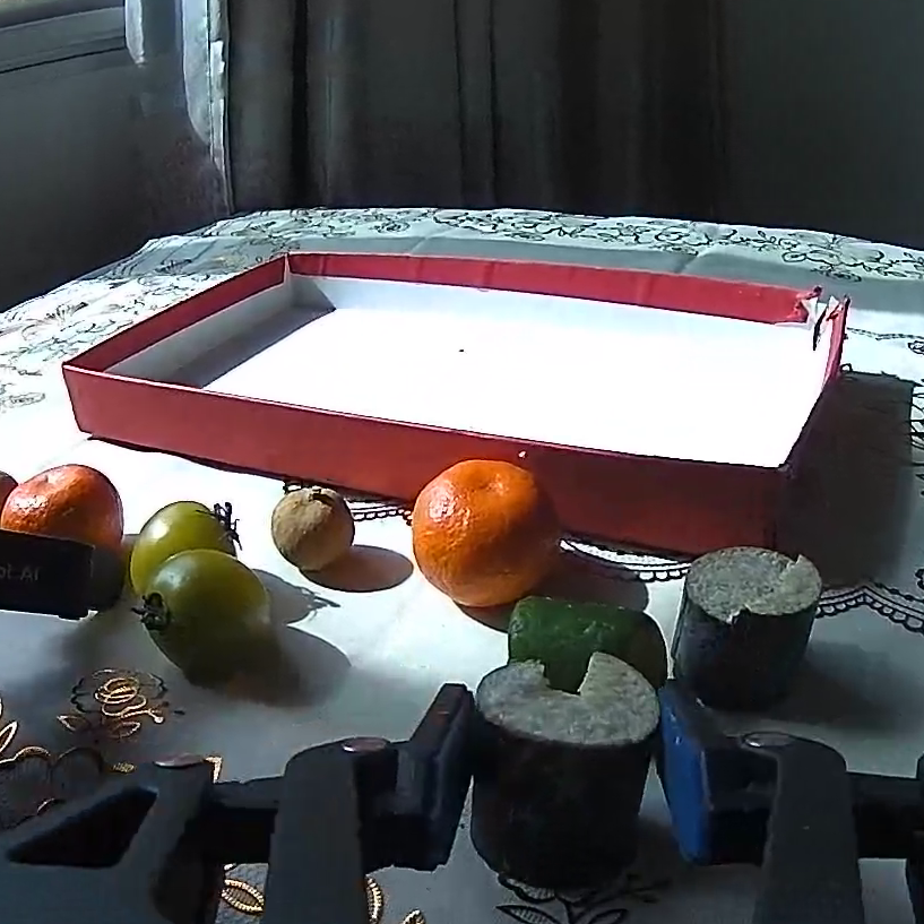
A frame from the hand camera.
Q1. For my lab report, what is the width of the mandarin located at (486, 520)? Round it. Write numbers in words.
A1. Four centimetres

Q2. What depth does the camera see the mandarin located at (486, 520) at? Round it. Write numbers in words.
A2. Twenty-three centimetres

Q3. Depth of the shallow red box located at (656, 398) from the viewer? Round it. Write numbers in words.
A3. Thirty-seven centimetres

Q4. If I'm looking through this camera, how far away is the green tomato located at (178, 526)? Round it. Write numbers in words.
A4. Twenty-three centimetres

